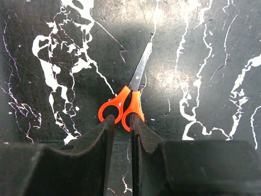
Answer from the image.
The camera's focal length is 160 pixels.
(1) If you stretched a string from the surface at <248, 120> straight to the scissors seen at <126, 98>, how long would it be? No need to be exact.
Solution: 13 centimeters
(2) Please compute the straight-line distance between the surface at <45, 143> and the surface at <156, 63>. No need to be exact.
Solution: 15 centimeters
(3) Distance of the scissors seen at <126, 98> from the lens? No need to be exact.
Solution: 16 centimeters
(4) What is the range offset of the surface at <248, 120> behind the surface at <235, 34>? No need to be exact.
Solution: 3 centimeters
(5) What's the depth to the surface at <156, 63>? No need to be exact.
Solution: 15 centimeters
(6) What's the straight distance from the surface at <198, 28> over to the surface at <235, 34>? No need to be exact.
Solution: 3 centimeters
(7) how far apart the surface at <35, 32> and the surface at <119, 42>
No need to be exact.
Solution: 7 centimeters
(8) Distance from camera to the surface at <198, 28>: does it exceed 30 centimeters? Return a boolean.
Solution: false
